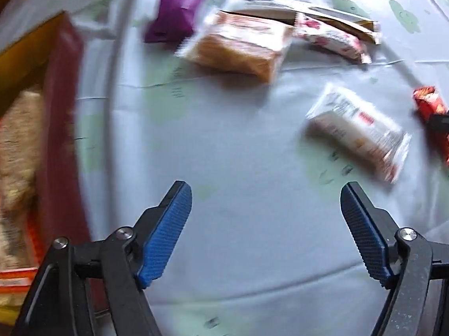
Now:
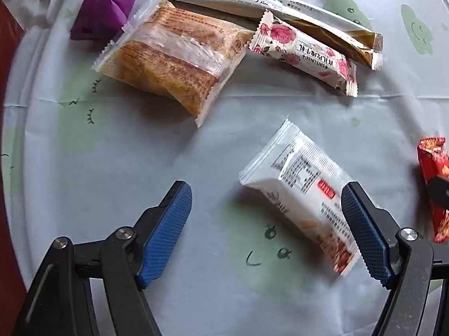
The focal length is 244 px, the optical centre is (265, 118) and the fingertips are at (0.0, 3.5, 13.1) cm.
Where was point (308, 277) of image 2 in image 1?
[369, 188]
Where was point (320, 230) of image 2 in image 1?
[369, 145]
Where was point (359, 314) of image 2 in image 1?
[416, 221]
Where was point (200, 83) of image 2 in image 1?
[269, 56]
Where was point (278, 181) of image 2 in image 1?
[334, 113]
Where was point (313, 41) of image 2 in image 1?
[334, 29]
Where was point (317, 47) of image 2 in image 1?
[337, 32]
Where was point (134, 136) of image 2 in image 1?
[220, 100]
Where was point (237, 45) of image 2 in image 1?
[286, 33]
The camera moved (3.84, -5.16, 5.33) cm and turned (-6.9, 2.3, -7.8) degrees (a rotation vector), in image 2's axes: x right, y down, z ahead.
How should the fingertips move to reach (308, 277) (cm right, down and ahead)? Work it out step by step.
Match in image 1: (369, 188)
Lens distortion: too large to triangulate
Depth ≈ 11.9 cm
Right of the camera ≈ 2.5 cm
Down from the camera ≈ 9.4 cm
Offset = (right, down, depth) - fingertips = (2.5, 9.4, 11.9) - (0.0, 3.5, 13.1) = (2.5, 5.9, -1.2) cm
Between the fingers? no
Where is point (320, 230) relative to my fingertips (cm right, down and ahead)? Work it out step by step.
Match in image 1: (369, 145)
Lens distortion: noticeable, but triangulation still works here
With the camera's turn undone = (369, 145) rotated by (6.9, -2.3, 7.8) degrees = (354, 128)
Parallax in y = 128 - 230 = -102 px
Pixels from centre = 128 - 118 = 10 px
Depth = (focal length × move down - pixels from centre × move ahead) / parallax = (244 × (-5.16) - 10 × 5.33) / (-102) = (-1259.04 - 53.3) / (-102) = -1312.34 / (-102) = 12.9 cm
Right of the camera ≈ 3.2 cm
Down from the camera ≈ 6.6 cm
Offset = (right, down, depth) - fingertips = (3.2, 6.6, 12.9) - (0.0, 3.5, 13.1) = (3.2, 3.1, -0.2) cm
Between the fingers? no
